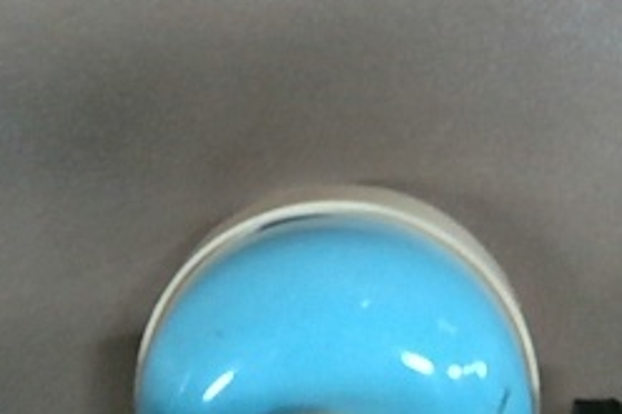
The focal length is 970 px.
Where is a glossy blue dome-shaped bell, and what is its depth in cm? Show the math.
Position in the image: (339, 375)
Edge pixels: (136, 408), (535, 408)
Size in the image = 535 − 136 = 399 px
Real size ≈ 5.6 cm
Distance from the camera = focal length × real size ÷ size in the image = 970 × 5.6 ÷ 399 = 13.6 cm
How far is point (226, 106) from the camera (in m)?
0.160
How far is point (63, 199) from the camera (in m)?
0.162
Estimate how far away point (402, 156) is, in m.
0.159
